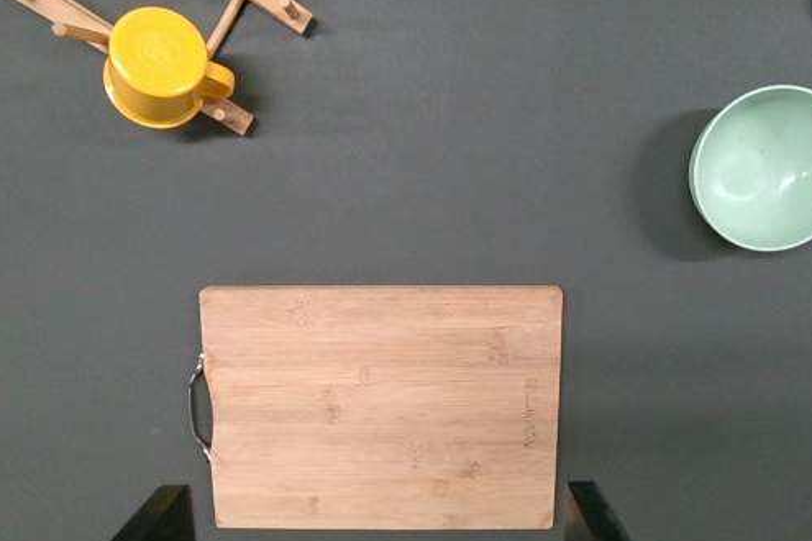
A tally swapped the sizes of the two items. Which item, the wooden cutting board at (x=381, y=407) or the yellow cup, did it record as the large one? the yellow cup
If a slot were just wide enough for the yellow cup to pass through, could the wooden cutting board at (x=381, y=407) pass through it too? no
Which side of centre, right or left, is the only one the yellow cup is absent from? right
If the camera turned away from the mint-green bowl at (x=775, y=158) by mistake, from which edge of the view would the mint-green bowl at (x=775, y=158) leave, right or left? right
